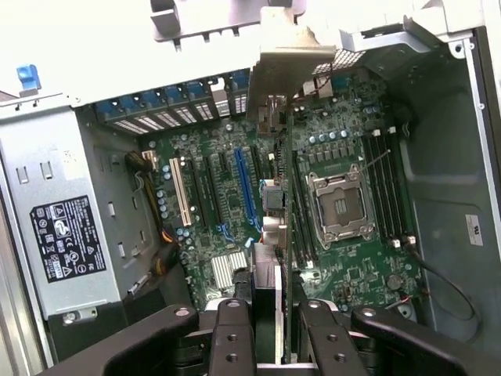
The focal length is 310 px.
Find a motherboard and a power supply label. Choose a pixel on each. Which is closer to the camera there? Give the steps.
Motherboard: pixel (350, 211), depth ≈ 40.0 cm
Power supply label: pixel (65, 230), depth ≈ 25.2 cm
Depths: 25.2 < 40.0
Closer to the camera: power supply label
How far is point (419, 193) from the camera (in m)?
0.38
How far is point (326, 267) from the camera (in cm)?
40.5
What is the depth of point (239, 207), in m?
0.40
